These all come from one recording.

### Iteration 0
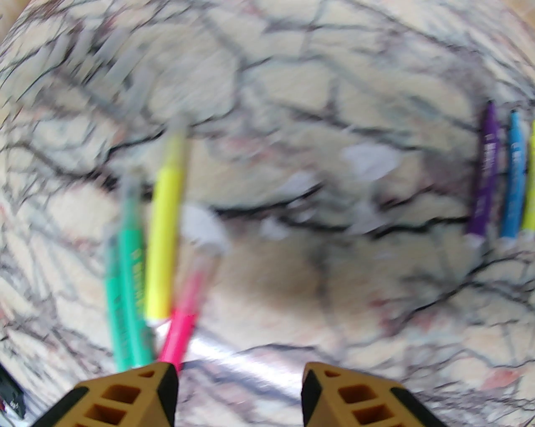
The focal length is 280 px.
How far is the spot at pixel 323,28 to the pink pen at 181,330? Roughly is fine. 23 centimetres.

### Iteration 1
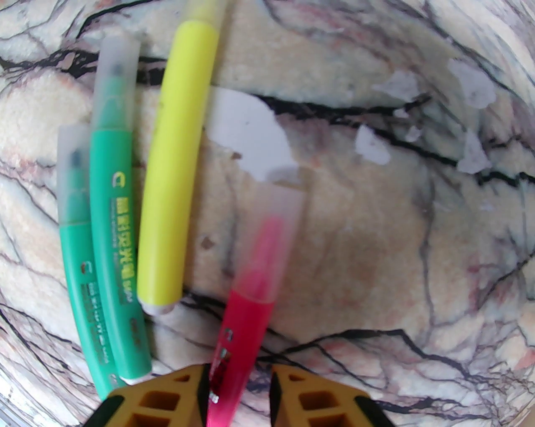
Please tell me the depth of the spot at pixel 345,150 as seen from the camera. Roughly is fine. 9 centimetres.
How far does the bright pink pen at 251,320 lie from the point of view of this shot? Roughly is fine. 8 centimetres.
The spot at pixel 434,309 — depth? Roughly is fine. 10 centimetres.
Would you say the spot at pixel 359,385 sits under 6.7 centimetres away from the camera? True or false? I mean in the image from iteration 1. False.
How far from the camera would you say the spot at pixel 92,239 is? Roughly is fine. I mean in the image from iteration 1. 8 centimetres.

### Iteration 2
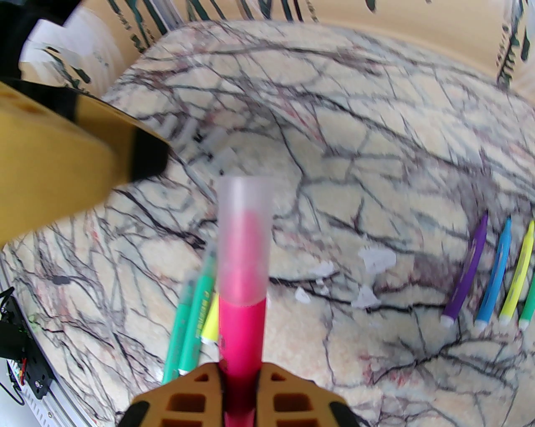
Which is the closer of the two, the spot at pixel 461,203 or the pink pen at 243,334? The pink pen at 243,334.
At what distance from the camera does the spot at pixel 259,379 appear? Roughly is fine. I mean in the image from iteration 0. 16 centimetres.
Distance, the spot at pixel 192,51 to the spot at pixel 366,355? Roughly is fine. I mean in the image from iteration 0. 24 centimetres.
